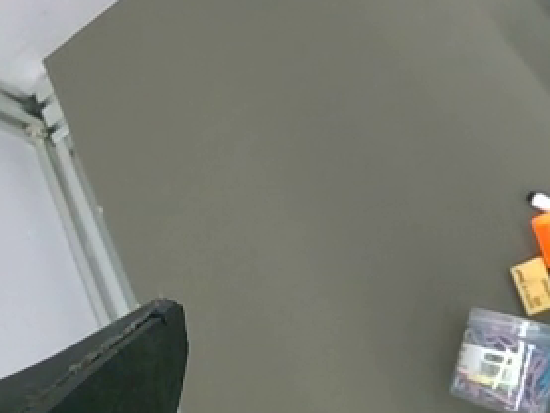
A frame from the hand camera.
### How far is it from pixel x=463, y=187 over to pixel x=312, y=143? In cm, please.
12.4 cm

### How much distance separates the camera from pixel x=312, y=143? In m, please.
0.586 m

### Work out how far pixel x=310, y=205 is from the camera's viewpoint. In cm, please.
57.4 cm

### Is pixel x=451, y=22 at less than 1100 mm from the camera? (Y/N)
Y

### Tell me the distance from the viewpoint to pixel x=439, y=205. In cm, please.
52.5 cm

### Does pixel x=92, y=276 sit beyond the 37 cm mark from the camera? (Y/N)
Y

